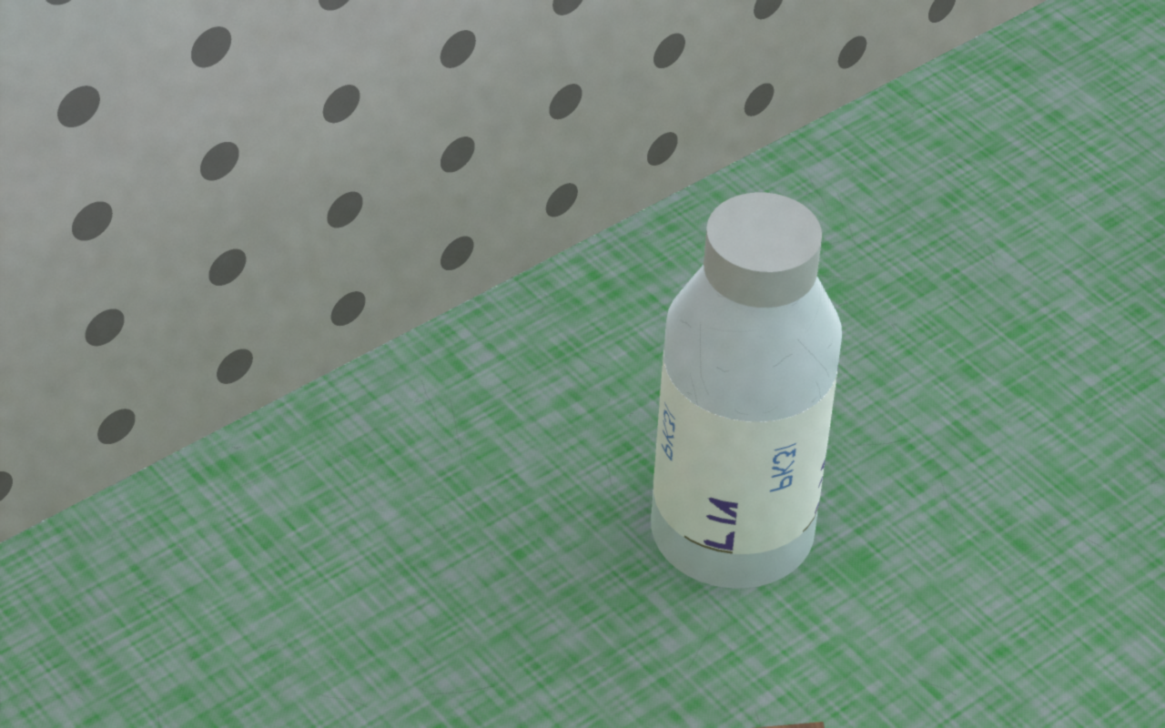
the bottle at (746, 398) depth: 77.9 cm
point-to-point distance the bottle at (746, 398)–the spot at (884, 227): 17.8 cm
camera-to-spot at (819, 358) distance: 78.1 cm
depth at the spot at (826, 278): 92.4 cm
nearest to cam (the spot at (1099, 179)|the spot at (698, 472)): the spot at (698, 472)
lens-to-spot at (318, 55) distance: 103.9 cm
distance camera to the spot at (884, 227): 94.1 cm
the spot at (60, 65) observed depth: 96.2 cm
